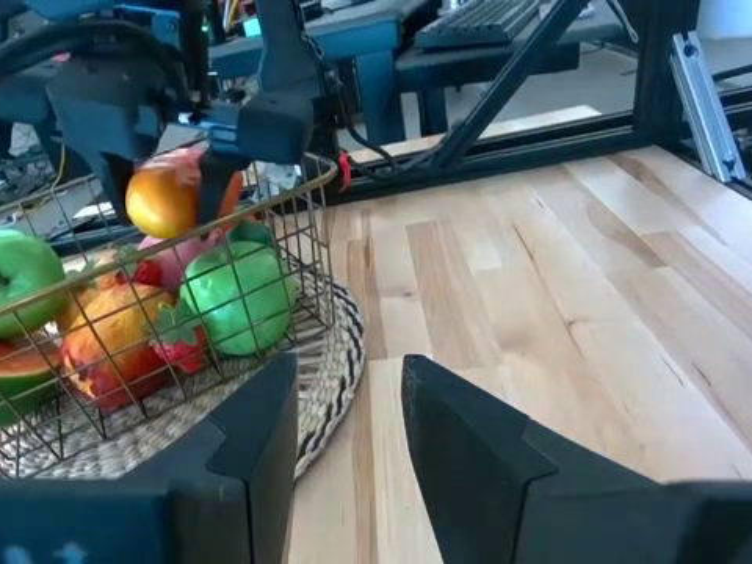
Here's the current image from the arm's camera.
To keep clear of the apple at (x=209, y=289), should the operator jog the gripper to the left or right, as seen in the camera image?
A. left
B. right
B. right
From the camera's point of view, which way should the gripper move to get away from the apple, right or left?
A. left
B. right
B. right
